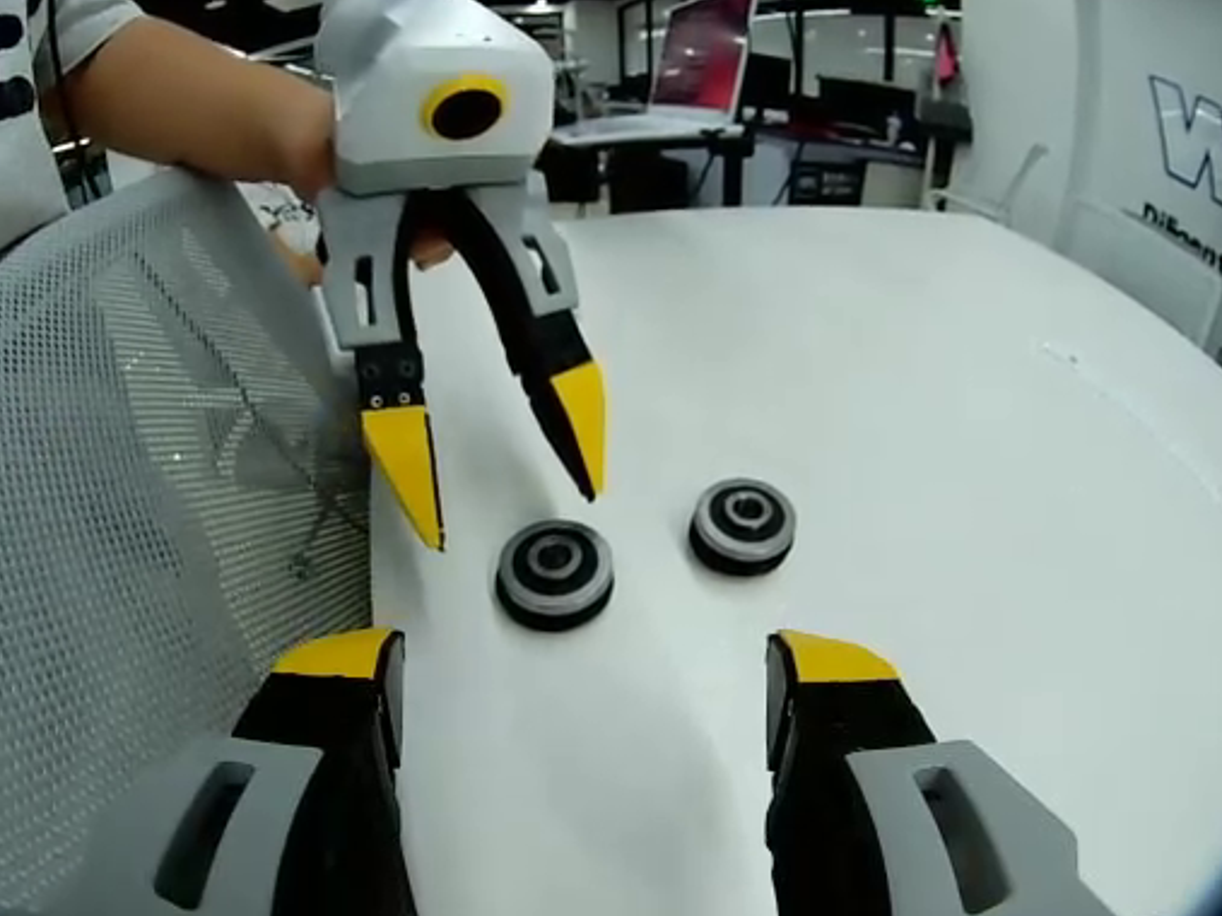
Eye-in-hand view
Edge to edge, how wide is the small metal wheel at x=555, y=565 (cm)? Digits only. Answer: 4.1
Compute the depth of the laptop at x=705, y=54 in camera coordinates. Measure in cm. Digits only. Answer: 66.3
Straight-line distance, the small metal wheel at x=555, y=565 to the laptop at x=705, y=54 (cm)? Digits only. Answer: 78.9
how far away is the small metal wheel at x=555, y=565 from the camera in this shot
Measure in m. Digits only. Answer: 0.174
